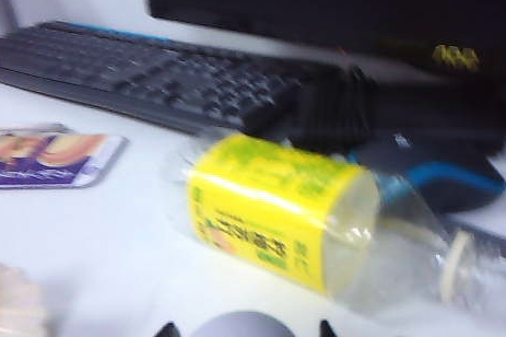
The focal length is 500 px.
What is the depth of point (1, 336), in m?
0.24
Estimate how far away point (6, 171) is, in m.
0.37
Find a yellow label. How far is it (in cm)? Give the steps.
Position in the image: (263, 196)
Edge pixels: (249, 259), (284, 147)
Size in the image = √((284 − 249)² + (259 − 147)²) = 117 px
True size ≈ 6.1 cm
Distance from the camera = focal length × true size ÷ size in the image = 500 × 6.1 ÷ 117 = 26.1 cm
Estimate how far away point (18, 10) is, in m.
0.75
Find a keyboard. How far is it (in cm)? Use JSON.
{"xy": [186, 86], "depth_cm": 42.6}
